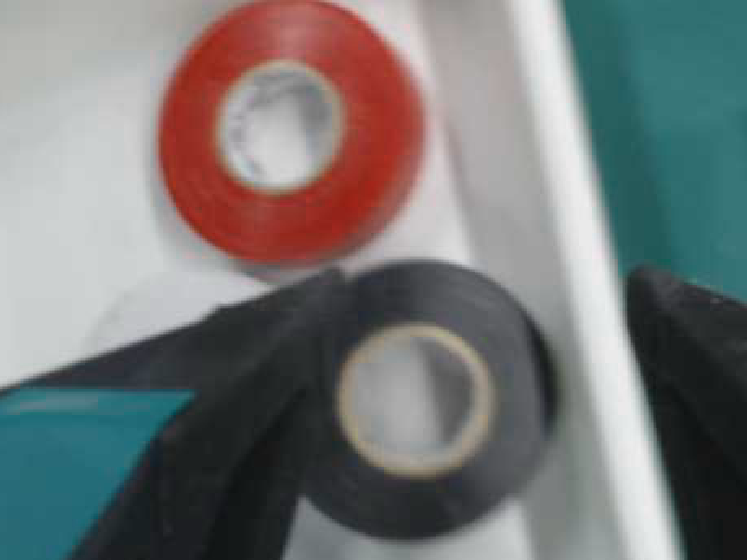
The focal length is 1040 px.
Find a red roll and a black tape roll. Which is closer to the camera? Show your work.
Red roll: at (279, 51), depth: about 27.7 cm
Black tape roll: at (381, 494), depth: about 24.8 cm
Compare the depths: 24.8 < 27.7
Answer: black tape roll
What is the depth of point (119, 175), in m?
0.31
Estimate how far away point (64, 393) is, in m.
0.10
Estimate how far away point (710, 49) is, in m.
0.27
